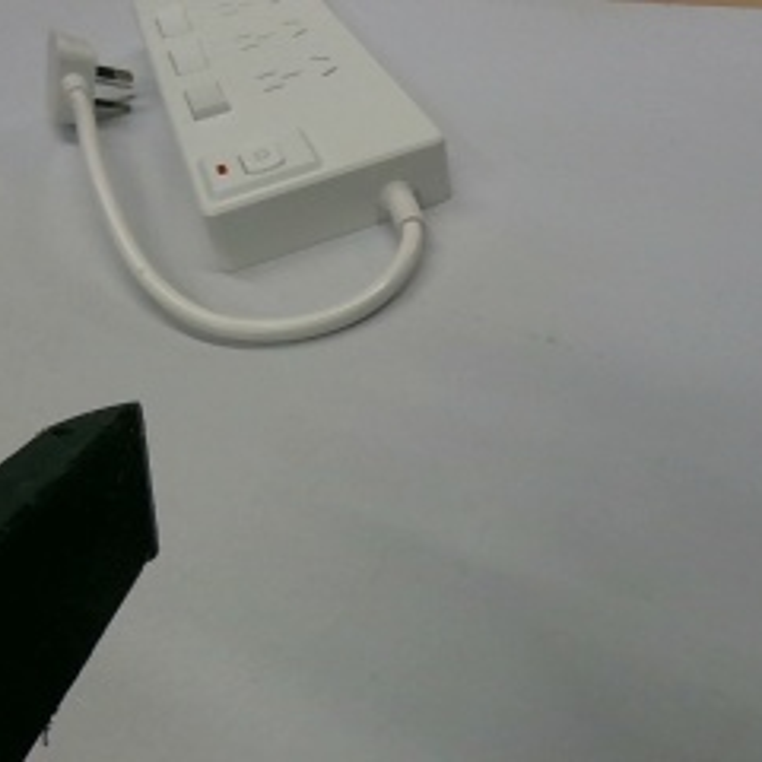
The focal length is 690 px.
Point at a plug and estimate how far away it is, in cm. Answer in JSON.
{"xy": [74, 61], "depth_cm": 29.7}
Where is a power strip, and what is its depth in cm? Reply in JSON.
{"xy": [303, 131], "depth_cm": 24.6}
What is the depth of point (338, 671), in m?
0.145
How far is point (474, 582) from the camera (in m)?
0.154
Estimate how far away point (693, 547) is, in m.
0.153
